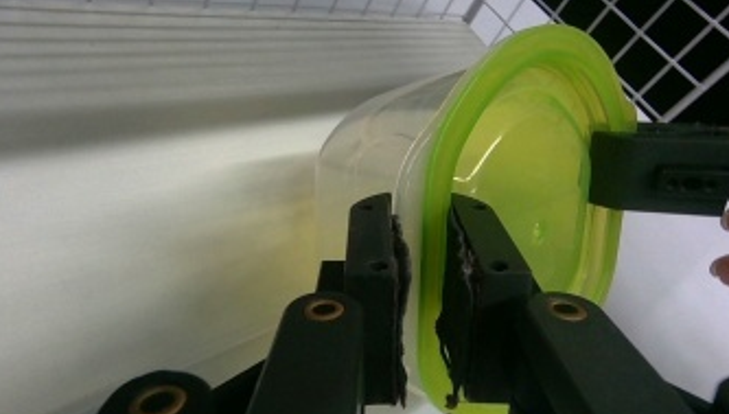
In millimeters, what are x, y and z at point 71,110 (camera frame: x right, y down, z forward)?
(-100, -33, 164)

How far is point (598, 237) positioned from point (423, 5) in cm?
23.1

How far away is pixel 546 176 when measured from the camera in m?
0.153

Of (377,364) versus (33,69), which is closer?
(377,364)

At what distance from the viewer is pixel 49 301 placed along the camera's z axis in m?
0.127

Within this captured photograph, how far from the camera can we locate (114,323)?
13.1cm

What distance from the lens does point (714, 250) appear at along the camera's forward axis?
1.145 ft

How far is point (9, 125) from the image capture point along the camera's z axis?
151mm

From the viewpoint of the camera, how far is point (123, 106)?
175mm

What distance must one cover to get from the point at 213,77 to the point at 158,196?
0.069 meters

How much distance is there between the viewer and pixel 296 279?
0.165 metres

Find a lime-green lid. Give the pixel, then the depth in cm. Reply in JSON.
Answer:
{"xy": [522, 176], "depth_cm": 14.9}

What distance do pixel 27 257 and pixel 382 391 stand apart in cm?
10.9

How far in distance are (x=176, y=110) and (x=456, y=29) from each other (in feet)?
0.757

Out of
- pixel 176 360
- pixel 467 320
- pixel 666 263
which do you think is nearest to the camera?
pixel 467 320

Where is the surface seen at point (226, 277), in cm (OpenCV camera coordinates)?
(-4.4, 2.3, 15.4)

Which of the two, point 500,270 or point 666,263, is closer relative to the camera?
point 500,270

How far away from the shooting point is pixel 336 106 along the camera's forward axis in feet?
0.756
